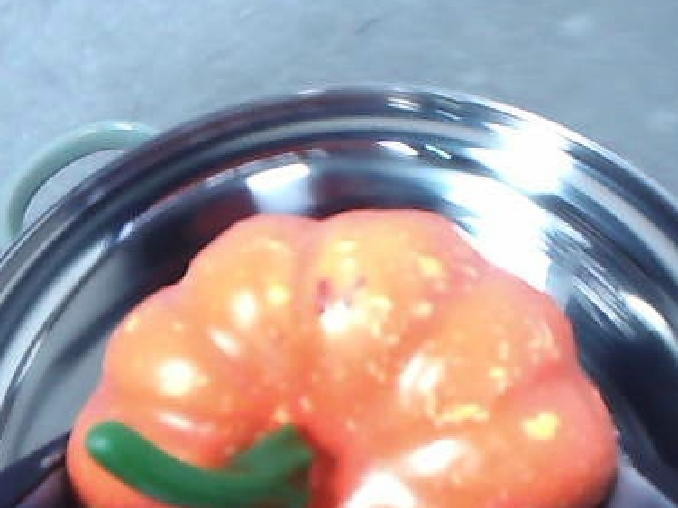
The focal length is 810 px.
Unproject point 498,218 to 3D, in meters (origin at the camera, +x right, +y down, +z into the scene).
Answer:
(0.051, -0.011, 0.261)

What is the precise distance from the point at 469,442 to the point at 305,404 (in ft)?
0.075

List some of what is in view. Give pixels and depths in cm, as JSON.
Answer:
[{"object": "curved green stem", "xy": [210, 474], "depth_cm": 9.8}]

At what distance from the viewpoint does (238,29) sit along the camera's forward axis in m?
0.510

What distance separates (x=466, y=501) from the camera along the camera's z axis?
0.106 m

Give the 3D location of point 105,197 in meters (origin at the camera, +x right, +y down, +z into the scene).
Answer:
(-0.080, -0.019, 0.279)

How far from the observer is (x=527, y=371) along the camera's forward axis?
11.1 centimetres

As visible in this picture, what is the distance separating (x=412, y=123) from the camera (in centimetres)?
26.5

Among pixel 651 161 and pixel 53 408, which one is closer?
pixel 53 408

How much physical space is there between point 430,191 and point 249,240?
0.492ft

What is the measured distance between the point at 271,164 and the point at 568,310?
0.110 metres

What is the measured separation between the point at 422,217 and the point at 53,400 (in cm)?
18.8

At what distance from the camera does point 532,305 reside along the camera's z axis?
11.9cm

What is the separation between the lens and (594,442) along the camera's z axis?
110mm

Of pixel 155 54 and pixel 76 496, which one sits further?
pixel 155 54

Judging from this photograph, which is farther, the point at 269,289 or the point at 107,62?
the point at 107,62

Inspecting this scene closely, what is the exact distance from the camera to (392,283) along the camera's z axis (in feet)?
0.370

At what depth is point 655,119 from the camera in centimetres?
43.5
